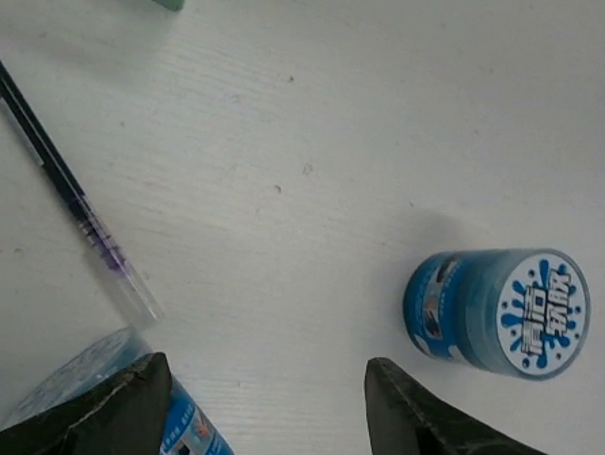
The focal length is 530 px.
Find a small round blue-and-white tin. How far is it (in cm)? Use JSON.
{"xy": [506, 313], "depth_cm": 24.3}
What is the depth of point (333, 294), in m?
0.29
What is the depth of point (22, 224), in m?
0.23
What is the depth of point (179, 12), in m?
0.25
